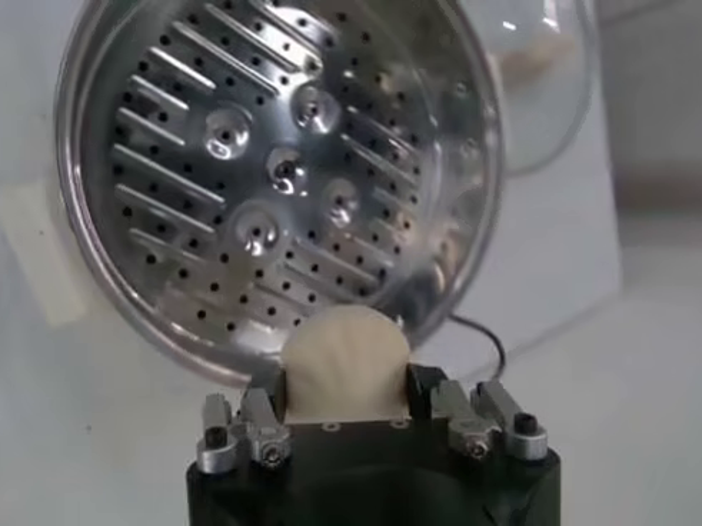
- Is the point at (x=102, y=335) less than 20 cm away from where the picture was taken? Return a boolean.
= false
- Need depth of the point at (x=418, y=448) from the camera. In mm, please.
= 150
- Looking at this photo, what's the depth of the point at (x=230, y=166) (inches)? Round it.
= 13
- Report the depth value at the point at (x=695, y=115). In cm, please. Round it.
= 87
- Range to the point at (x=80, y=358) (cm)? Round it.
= 45
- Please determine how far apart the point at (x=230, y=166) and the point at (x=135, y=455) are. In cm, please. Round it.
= 34
